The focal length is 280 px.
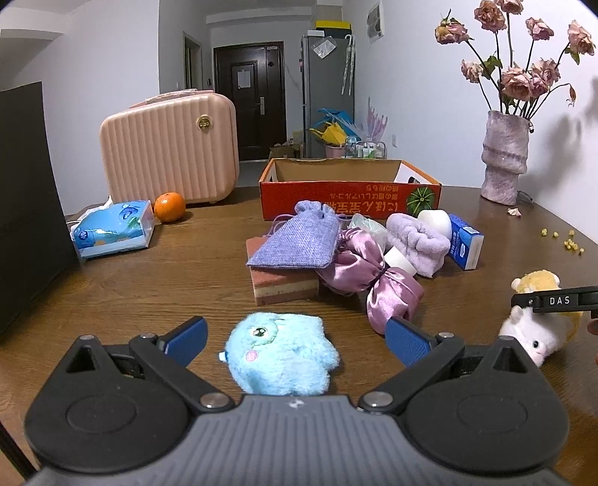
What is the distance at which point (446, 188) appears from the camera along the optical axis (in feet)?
2.22

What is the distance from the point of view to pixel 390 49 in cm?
157.2

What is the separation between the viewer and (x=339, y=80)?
2.63 metres

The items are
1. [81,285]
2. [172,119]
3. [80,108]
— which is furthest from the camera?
[80,108]

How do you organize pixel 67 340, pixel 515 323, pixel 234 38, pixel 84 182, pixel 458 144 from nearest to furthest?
pixel 515 323 → pixel 67 340 → pixel 458 144 → pixel 84 182 → pixel 234 38

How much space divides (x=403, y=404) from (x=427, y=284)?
28.7cm

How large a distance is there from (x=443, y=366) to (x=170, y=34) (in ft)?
11.23

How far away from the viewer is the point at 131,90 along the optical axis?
6.831 feet

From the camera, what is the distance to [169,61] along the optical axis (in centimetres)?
224.8

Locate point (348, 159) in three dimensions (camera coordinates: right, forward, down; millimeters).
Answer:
(125, 648, -220)

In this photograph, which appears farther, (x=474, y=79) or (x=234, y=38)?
(x=234, y=38)

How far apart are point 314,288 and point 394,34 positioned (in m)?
2.03

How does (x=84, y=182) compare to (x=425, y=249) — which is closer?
(x=425, y=249)

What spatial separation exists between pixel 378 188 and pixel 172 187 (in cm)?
41.2

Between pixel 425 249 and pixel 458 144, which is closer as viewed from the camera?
pixel 425 249

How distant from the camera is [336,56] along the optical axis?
2.48 m

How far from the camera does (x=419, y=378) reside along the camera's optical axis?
68 mm

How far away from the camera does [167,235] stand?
456 millimetres

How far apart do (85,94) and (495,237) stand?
346.5cm

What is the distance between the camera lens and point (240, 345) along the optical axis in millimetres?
198

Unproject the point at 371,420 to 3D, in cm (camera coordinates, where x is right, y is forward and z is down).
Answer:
(1.6, 5.2, 3.8)

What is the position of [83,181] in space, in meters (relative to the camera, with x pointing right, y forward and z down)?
(-2.450, 2.448, -0.788)
